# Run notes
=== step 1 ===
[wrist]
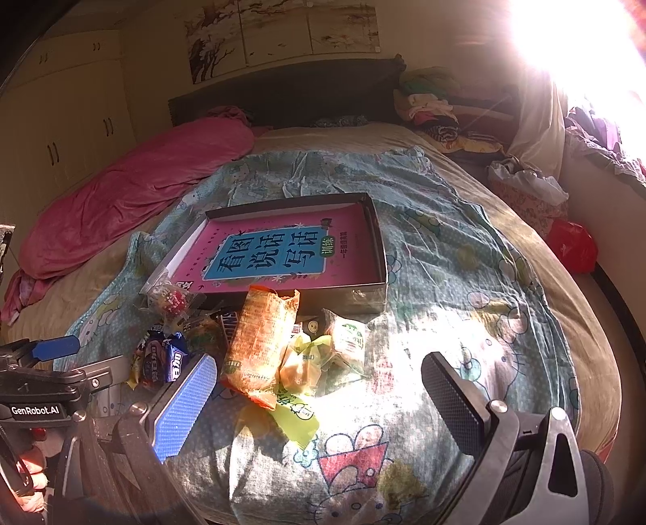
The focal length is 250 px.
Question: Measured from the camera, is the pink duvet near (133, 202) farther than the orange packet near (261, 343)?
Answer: yes

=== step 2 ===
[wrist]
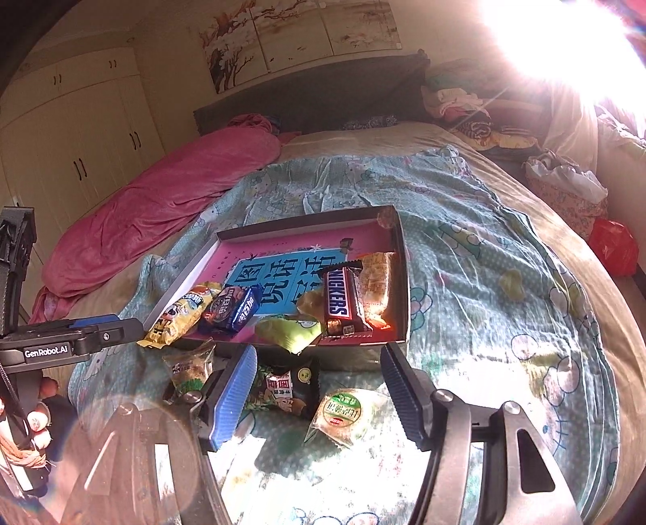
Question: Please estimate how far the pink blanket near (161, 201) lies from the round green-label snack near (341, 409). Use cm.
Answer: 74.6 centimeters

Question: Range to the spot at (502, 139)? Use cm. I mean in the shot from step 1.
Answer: 112.7 centimeters

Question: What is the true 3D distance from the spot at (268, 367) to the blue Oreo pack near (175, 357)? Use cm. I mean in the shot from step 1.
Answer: 8.6 centimeters

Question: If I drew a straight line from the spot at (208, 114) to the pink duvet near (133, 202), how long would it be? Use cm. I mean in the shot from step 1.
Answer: 102.4 centimeters

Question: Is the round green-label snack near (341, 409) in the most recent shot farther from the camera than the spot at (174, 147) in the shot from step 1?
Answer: no

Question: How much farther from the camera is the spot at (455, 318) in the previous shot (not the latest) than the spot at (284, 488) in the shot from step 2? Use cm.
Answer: 9.6 centimeters

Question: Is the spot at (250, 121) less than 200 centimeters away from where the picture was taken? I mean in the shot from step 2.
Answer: yes

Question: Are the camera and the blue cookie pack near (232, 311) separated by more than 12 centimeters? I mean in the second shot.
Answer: yes

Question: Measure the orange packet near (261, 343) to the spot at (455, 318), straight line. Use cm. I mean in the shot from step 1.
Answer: 18.9 centimeters

